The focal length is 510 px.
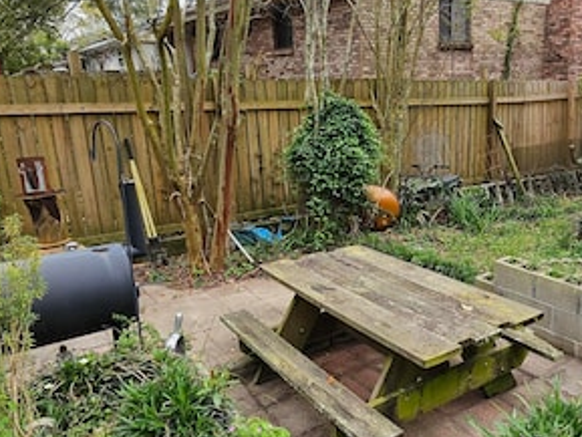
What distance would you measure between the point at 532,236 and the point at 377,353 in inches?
120

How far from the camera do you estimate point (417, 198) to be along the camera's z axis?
272 inches

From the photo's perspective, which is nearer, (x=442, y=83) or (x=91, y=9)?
(x=442, y=83)

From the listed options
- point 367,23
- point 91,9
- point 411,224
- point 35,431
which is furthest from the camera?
point 91,9

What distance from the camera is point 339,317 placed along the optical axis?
296cm

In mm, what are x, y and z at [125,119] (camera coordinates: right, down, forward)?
(-1650, -1040, 5991)

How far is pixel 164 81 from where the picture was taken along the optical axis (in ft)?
16.1

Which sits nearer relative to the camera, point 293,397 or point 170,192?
point 293,397

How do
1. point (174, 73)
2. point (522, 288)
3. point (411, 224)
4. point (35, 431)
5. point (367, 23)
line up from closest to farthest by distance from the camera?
point (35, 431) → point (522, 288) → point (174, 73) → point (411, 224) → point (367, 23)

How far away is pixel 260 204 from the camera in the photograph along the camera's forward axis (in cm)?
673

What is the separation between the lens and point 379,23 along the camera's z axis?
6711 millimetres

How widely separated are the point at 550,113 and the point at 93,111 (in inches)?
285

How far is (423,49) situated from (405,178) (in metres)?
4.23

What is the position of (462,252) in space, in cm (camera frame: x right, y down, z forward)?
(199, 39, 556)

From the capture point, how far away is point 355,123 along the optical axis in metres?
5.92

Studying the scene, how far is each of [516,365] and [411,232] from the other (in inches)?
131

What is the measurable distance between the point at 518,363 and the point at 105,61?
22282 millimetres

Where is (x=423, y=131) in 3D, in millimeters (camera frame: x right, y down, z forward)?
(2080, -1304, 7559)

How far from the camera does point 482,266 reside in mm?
5014

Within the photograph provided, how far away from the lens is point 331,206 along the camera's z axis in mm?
5991

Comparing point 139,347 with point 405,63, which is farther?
point 405,63

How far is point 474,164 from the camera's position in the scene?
807 cm

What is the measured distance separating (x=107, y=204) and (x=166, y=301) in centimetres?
154
